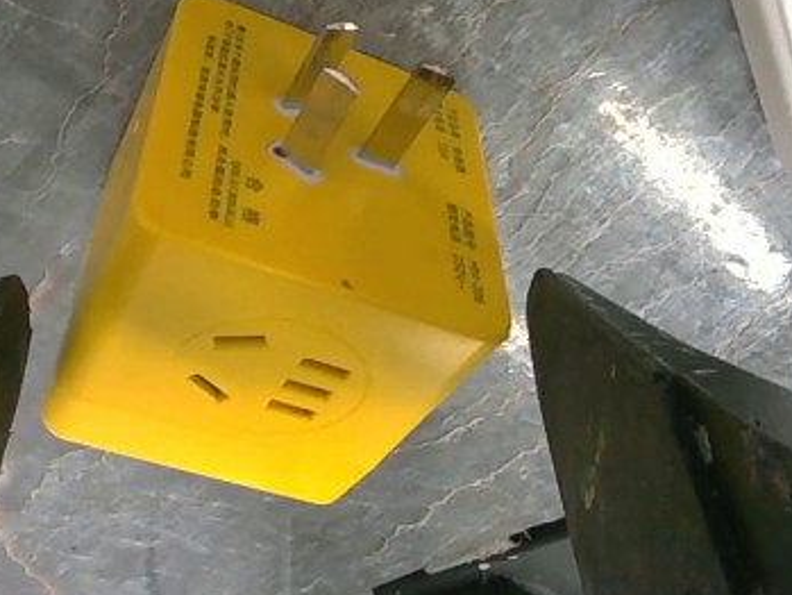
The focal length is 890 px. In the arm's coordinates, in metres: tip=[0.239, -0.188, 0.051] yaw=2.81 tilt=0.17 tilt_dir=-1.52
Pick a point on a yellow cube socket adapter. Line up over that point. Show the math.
Yellow cube socket adapter: pixel (291, 287)
Spot straight below the gripper: (277, 282)
Offset right in the image ~ 0.003 m
Offset up in the image ~ 0.019 m
Image right, in the arm's axes = (cos(yaw), sin(yaw)) = (cos(2.81), sin(2.81)) = (-0.946, 0.326)
Image up, in the arm's axes = (-sin(yaw), cos(yaw)) = (-0.326, -0.946)
Move = offset right * image right + offset up * image up = 0.003 * (-0.946, 0.326) + 0.019 * (-0.326, -0.946) = (-0.009, -0.017) m
New position = tip + move = (0.239, -0.188) + (-0.009, -0.017) = (0.230, -0.205) m
Distance to move = sqrt((-0.009)**2 + (-0.017)**2) = 0.019 m
Lined up before the move (within 0.02 m)? 0.019 < 0.02, so yes
